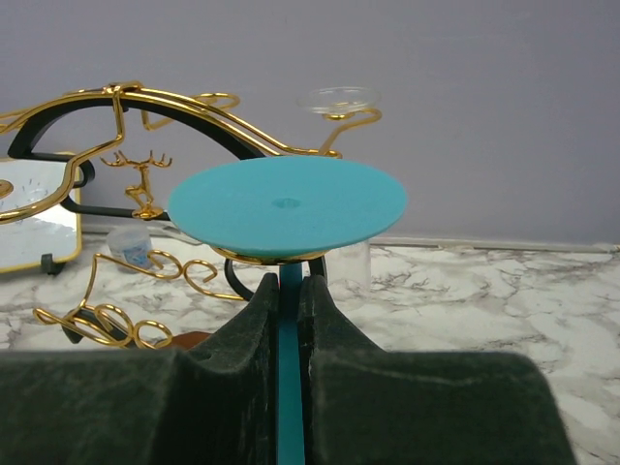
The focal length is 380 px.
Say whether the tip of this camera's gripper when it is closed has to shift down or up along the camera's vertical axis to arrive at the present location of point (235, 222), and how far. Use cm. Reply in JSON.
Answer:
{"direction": "up", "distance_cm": 2.2}

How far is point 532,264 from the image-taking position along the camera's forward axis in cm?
55.2

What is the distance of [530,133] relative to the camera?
537mm

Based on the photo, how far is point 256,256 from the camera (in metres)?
0.102

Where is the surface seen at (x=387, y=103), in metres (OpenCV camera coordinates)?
(0.109, -0.188, 0.545)

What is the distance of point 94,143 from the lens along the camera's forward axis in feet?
2.123

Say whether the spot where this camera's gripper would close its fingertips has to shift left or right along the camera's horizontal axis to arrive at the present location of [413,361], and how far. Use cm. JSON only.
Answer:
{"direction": "right", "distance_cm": 1.6}

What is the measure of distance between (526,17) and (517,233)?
1.029 ft

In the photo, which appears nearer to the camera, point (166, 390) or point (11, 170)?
point (166, 390)

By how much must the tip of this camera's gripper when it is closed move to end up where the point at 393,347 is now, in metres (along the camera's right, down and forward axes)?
(0.098, 0.108, 0.276)

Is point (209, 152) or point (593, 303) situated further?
point (209, 152)

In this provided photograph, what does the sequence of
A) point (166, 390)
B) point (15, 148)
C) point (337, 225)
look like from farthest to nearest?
point (15, 148) → point (337, 225) → point (166, 390)

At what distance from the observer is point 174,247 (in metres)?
0.635

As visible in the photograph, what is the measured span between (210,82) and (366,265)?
0.357 meters

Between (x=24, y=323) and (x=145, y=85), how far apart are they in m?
0.373

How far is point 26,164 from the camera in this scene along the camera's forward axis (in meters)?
0.633

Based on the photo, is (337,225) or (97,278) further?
(97,278)

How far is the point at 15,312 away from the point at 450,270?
598 mm

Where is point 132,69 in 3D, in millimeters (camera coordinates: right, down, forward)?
(-272, -249, 571)

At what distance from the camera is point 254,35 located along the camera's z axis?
1.720 feet

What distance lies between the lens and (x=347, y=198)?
0.125 meters

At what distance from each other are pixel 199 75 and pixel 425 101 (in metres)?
0.332

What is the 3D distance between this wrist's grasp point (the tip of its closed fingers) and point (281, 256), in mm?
49

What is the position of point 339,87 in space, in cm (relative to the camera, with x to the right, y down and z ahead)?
(4.0, -21.0, 54.4)

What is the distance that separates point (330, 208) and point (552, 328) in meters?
0.438

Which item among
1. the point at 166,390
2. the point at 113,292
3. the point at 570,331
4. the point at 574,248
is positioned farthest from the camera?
the point at 574,248

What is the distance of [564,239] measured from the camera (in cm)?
60.9
